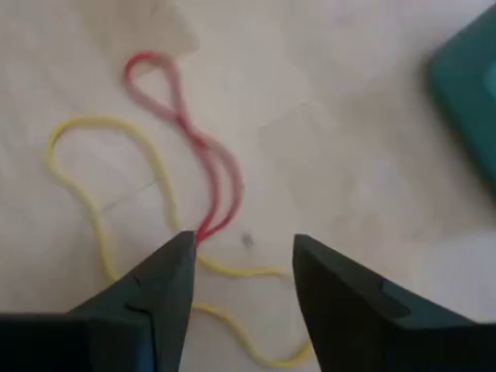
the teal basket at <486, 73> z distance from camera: 7.3 inches
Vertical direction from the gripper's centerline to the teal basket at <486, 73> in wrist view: Up
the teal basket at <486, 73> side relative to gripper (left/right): Right
